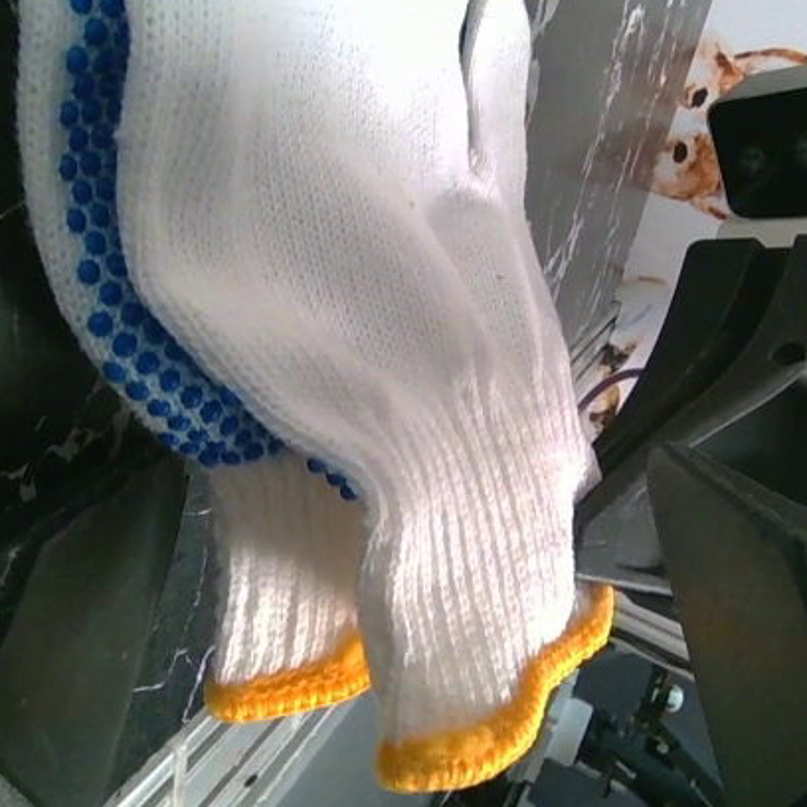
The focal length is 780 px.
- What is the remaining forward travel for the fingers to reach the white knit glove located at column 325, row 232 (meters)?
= 0.007
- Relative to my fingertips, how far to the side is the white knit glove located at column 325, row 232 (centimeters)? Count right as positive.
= -1.3
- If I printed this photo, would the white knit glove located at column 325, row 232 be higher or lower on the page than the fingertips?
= higher
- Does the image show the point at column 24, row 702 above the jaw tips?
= no
